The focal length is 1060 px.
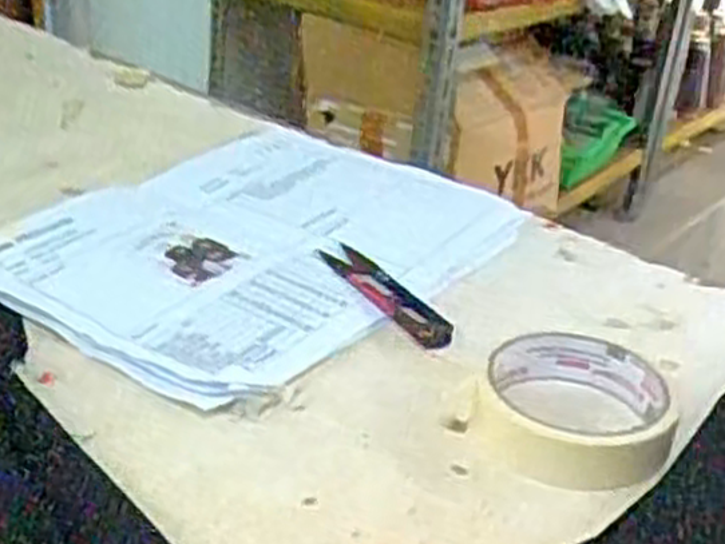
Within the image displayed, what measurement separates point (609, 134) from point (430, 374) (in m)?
1.849

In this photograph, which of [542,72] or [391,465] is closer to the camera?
[391,465]

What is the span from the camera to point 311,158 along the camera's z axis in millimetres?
732

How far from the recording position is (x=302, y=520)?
41.4 cm

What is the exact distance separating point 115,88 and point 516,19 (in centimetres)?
102.9

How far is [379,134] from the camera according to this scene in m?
1.725

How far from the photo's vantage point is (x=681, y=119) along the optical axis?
105.45 inches

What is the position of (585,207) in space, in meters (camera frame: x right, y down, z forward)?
(0.488, -0.141, 2.317)

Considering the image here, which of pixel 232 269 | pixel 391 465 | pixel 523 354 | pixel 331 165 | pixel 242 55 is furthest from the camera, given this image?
pixel 242 55

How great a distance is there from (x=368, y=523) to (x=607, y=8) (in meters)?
1.832

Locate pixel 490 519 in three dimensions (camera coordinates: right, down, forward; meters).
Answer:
(0.051, 0.099, 0.420)

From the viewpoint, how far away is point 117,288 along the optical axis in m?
0.548

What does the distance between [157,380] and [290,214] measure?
189 mm

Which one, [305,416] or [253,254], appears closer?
[305,416]

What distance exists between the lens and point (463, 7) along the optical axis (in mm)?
1610

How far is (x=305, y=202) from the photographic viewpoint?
665 mm

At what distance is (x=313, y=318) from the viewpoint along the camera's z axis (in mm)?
543

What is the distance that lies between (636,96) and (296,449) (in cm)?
213.7

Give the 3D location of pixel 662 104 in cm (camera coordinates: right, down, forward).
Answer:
(73.2, -40.7, 257.8)

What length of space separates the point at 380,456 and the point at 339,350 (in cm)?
8.3

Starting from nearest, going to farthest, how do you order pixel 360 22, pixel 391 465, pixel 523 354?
pixel 391 465 < pixel 523 354 < pixel 360 22

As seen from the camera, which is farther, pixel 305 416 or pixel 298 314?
pixel 298 314

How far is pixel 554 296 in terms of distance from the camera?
1.935 feet
